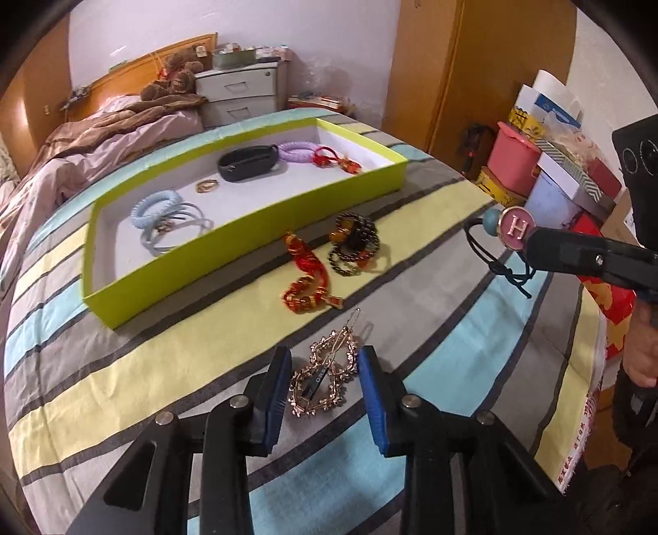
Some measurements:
<question>If I drew a straight line from the pink bin seen at (513, 159) to the lime-green tray seen at (263, 222), how long would it be?</question>
<answer>~0.913 meters</answer>
<question>what depth is the grey nightstand seen at (243, 95) at</question>
<answer>I'd say 0.868 meters.</answer>
<question>How far is the lime-green tray seen at (263, 222) from where the picture was taken?</question>
<answer>It's about 0.155 meters away.</answer>
<question>I need to know which is nearer the camera, the pink bin seen at (513, 159) or the gold rhinestone hair clip seen at (325, 377).</question>
<answer>The closer one is the gold rhinestone hair clip.</answer>
<question>Point (308, 376) is how far from the camera?</question>
<answer>It's roughly 0.122 meters from the lens.</answer>
<question>Work out how far point (319, 177) is from the camera's viewpoint.</question>
<answer>That's 0.232 meters.</answer>
<question>Given point (475, 115) and point (236, 189), return the one farther from the camera.</question>
<answer>point (475, 115)</answer>
